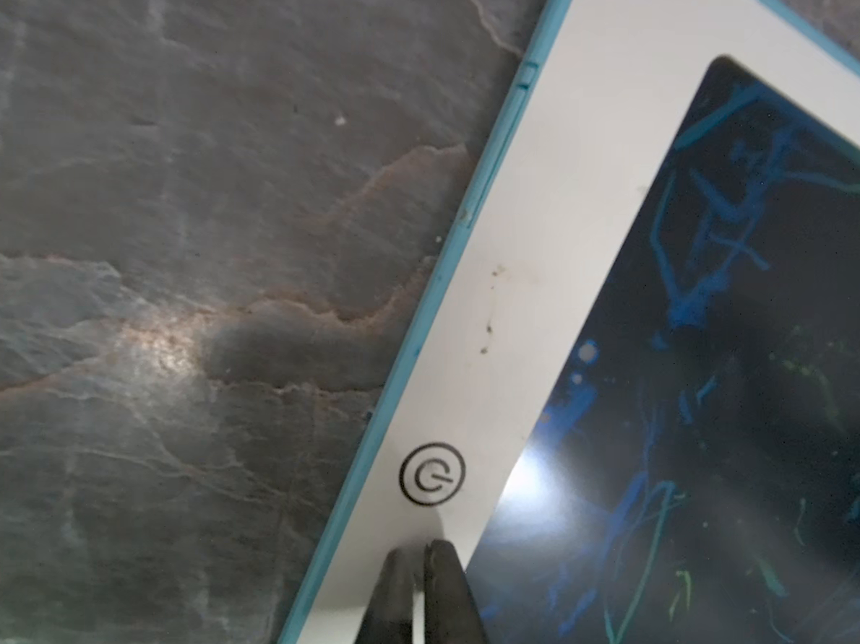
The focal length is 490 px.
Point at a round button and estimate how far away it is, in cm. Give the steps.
Pixel: (433, 476)
Edges: (400, 474), (464, 474)
Apparent span = 464 − 400 = 64 px
Physical span ≈ 1.3 cm
Distance = focal length × physical span ÷ apparent span = 490 × 1.3 ÷ 64 = 10.0 cm
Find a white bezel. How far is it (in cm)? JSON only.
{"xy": [552, 227], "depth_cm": 8.7}
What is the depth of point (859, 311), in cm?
10.3
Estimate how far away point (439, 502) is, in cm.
9.6
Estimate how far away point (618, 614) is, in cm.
11.0
